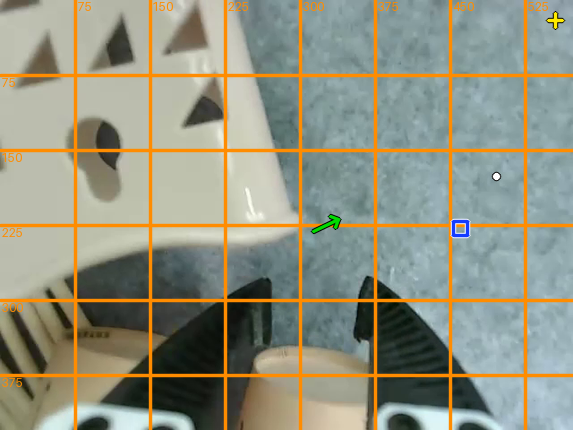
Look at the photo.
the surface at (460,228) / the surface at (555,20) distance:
9.6 centimeters
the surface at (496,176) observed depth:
17.4 centimeters
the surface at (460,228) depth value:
17.5 centimeters
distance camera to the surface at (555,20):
16.9 centimeters
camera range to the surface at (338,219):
17.0 centimeters
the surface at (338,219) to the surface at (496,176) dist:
7.0 centimeters
